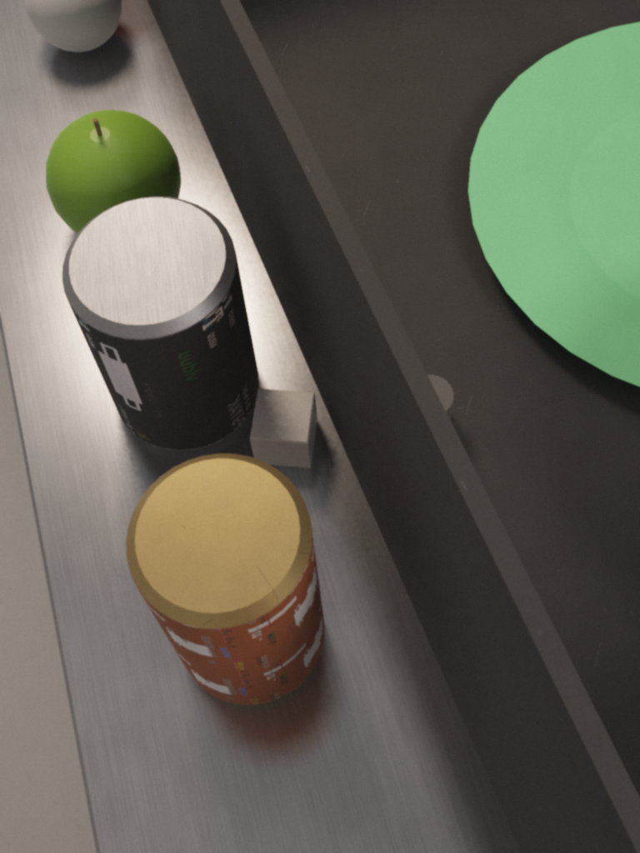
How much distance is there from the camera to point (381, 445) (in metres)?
0.412

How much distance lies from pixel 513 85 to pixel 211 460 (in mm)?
339

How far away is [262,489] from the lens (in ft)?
1.209

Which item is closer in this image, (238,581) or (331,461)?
(238,581)

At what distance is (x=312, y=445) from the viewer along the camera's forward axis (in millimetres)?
507

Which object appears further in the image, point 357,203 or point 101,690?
point 357,203

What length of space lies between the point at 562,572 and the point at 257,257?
236mm

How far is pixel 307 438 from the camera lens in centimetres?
48.4

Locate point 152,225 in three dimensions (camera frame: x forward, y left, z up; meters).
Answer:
(0.442, 0.071, 0.086)

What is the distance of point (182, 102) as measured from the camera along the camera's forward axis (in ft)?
2.050

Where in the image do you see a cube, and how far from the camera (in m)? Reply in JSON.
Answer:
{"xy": [284, 427], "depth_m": 0.487}

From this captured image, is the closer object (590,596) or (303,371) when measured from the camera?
(590,596)

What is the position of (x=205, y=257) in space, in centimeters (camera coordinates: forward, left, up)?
(43.2, 4.8, 7.1)

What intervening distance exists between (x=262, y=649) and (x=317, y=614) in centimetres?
4.3

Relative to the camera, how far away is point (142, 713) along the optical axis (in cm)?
45.5

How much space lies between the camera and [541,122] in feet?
1.923

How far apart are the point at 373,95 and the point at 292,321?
17.2 cm

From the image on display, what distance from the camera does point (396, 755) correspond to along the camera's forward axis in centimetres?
44.2
